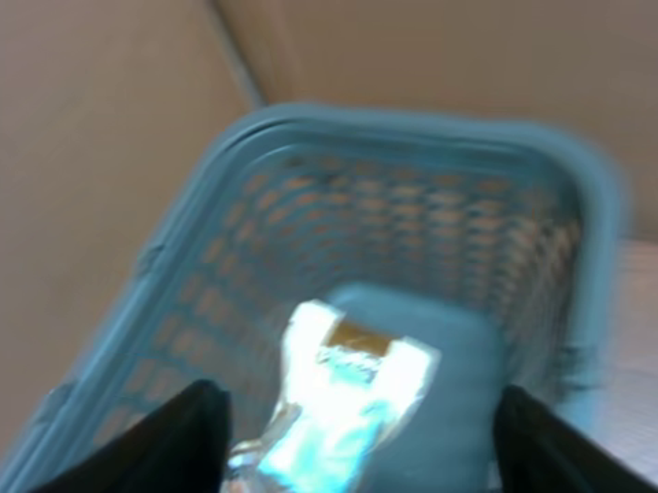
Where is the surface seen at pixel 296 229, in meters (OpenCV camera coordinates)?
(-0.032, -0.018, 0.464)

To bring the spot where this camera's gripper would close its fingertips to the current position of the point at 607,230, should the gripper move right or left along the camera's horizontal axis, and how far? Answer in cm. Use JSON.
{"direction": "right", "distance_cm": 14.4}

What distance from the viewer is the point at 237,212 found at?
0.40 m

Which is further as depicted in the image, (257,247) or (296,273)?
(296,273)

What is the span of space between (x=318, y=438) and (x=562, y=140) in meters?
0.33

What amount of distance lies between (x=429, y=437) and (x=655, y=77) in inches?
15.59

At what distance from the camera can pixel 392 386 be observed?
1.527 feet

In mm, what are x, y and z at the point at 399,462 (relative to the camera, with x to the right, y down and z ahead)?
(71, 215, 437)

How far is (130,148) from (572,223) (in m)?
0.45

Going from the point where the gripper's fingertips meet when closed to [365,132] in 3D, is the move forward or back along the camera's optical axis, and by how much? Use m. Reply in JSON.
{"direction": "forward", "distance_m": 0.238}

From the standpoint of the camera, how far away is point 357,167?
36.9 cm

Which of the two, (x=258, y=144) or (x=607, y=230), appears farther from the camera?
(x=258, y=144)

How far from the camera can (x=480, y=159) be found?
306mm

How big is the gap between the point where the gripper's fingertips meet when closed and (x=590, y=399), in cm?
16.2

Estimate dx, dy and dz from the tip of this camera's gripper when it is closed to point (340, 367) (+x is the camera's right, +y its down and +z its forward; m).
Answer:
(0.008, 0.094, 0.376)

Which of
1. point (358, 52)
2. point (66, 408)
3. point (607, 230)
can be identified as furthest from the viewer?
point (358, 52)

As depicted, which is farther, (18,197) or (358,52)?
(358,52)

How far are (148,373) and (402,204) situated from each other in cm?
24.7

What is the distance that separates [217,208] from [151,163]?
0.21m

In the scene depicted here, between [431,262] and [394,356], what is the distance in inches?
4.57

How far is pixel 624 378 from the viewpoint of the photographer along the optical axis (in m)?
0.45

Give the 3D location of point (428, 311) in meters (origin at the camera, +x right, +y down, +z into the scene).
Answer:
(0.117, 0.076, 0.514)

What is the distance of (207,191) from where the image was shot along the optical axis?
1.162 ft

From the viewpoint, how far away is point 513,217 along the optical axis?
0.33 meters

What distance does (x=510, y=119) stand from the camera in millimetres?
476

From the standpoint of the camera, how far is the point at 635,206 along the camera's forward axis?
1.620 ft

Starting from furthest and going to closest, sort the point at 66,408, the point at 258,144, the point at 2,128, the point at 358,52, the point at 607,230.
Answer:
the point at 358,52, the point at 2,128, the point at 258,144, the point at 66,408, the point at 607,230
